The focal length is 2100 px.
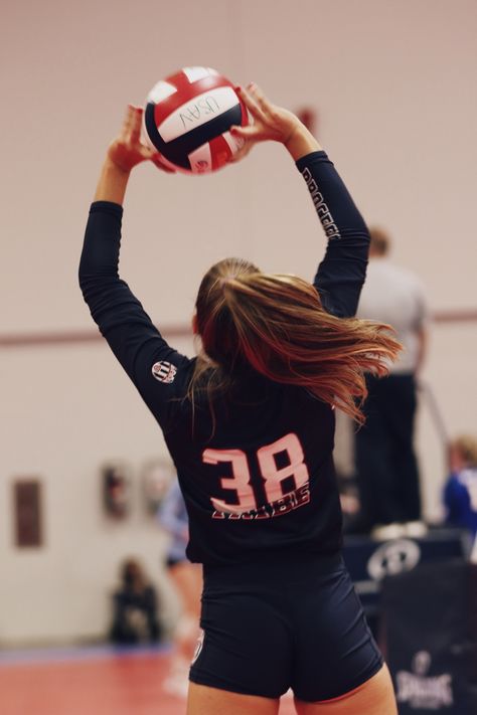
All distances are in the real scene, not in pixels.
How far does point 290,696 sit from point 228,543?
1079cm

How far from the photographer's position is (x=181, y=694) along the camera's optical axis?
15.5 meters

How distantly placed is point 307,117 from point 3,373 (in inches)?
168

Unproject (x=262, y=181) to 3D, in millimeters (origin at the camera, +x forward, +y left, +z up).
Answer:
(22532, -254, 1891)

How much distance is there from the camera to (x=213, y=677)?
448cm

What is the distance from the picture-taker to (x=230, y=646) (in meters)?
4.49

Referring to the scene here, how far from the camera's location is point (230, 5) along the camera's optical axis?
885 inches

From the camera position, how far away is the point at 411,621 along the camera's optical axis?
419 inches

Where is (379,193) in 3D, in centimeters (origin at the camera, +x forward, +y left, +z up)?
(2238, -151, 175)

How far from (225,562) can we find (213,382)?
1.29 ft

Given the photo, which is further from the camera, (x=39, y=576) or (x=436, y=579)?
(x=39, y=576)

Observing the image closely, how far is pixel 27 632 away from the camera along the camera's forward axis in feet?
72.5

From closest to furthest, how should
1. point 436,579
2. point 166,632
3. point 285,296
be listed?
point 285,296
point 436,579
point 166,632

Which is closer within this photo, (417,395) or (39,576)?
(417,395)

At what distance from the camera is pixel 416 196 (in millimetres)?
22425

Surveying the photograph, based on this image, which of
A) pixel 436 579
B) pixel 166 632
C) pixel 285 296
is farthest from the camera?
pixel 166 632

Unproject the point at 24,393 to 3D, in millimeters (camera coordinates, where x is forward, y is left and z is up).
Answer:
(22593, 2302, -390)

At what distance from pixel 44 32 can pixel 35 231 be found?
7.01ft

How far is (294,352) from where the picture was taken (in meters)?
4.43

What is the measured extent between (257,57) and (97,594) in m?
5.96

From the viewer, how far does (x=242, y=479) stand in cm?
455

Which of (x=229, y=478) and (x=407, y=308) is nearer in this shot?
(x=229, y=478)

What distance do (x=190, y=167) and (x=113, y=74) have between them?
16869mm
